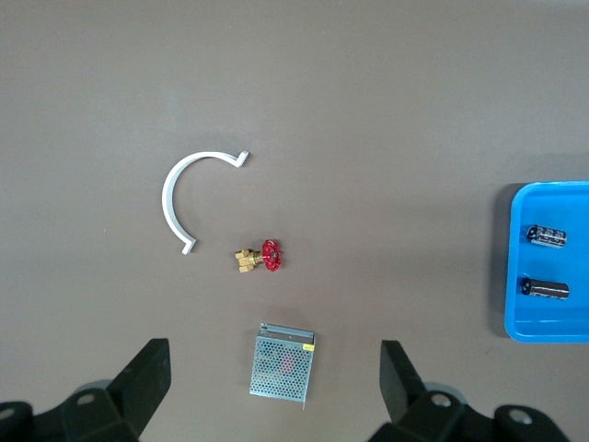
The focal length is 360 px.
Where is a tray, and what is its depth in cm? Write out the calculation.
Position in the image: (551, 328)
Endpoints: (546, 182), (546, 343)
Size in pixels = 343 − 182 = 161 px
Actual size ≈ 26.4 cm
Distance from the camera = focal length × actual size ÷ size in pixels = 360 × 26.4 ÷ 161 = 59.0 cm
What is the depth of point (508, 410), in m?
0.100
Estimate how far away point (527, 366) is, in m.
0.621
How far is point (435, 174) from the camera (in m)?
0.580
